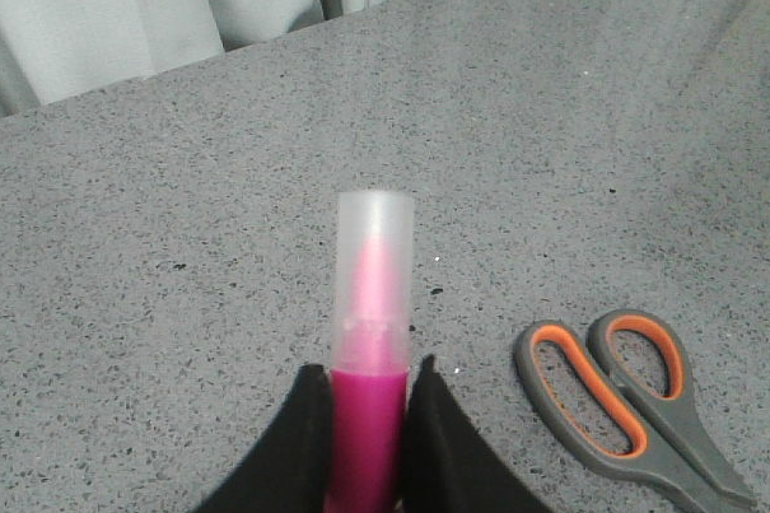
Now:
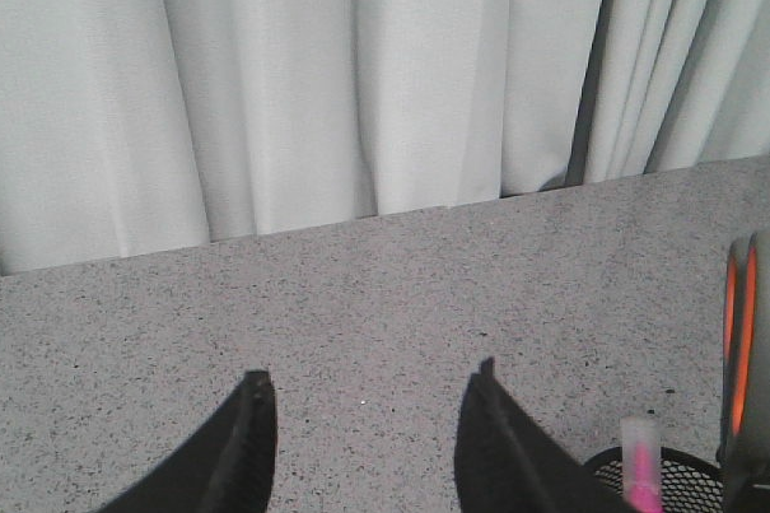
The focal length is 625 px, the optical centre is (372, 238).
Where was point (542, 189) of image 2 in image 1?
[290, 29]
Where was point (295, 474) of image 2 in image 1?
out of view
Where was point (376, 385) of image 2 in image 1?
out of view
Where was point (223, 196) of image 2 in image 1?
out of view
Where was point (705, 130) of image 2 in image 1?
out of view
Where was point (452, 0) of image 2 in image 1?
out of view
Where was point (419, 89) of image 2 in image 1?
out of view
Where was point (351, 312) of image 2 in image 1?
out of view
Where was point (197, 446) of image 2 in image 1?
on the gripper
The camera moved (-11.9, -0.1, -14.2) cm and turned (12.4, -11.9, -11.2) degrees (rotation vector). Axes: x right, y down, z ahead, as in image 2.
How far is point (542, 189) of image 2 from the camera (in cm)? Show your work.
In image 1: (290, 29)
Lens distortion: small
With the camera's turn undone = (290, 29) rotated by (-12.4, 11.9, 11.2) degrees = (448, 172)
Parallax in x = 448 - 542 = -94 px
Pixels from centre = 448 - 372 = 76 px
Depth = (focal length * move right - pixels from centre * move ahead) / parallax = (625 * (-11.9) - 76 * (-14.2)) / (-94) = (-7437.5 - (-1079.2)) / (-94) = -6358.3 / (-94) = 67.6 cm
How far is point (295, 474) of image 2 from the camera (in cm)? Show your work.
In image 1: out of view, so can't triangulate
Depth ~ 35.9 cm
